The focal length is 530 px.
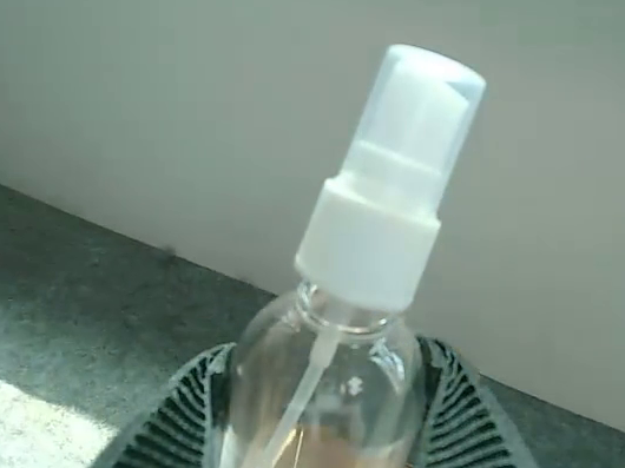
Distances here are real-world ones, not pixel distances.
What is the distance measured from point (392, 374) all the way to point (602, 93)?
0.21m

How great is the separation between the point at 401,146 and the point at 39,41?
0.34 metres

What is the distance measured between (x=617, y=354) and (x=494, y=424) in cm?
25.9

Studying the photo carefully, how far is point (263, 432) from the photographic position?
0.356ft

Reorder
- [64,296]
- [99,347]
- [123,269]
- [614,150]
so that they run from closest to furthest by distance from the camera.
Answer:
[614,150], [99,347], [64,296], [123,269]

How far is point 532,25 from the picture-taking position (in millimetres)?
244

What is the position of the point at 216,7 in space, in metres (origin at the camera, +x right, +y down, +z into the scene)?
(-0.052, -0.124, 0.301)

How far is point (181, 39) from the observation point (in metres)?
0.32

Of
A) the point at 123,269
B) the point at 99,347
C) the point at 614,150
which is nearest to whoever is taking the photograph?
the point at 614,150

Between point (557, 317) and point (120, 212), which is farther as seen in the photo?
point (120, 212)

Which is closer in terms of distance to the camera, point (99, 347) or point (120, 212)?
point (99, 347)

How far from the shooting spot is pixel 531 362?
1.062 ft

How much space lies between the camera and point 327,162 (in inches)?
12.48

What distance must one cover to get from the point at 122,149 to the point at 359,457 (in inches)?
12.44

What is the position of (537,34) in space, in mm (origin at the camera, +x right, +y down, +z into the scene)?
(104, -92, 245)

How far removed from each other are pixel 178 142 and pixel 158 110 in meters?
0.02

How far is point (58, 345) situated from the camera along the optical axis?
30.0cm

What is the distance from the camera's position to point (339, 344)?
0.349 feet

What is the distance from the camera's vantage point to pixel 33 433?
0.25m

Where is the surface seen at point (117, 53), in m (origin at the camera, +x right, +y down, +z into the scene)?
(-0.120, -0.111, 0.340)

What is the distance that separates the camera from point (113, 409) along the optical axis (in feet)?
0.89

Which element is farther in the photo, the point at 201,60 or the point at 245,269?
the point at 245,269

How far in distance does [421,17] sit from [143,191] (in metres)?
0.22
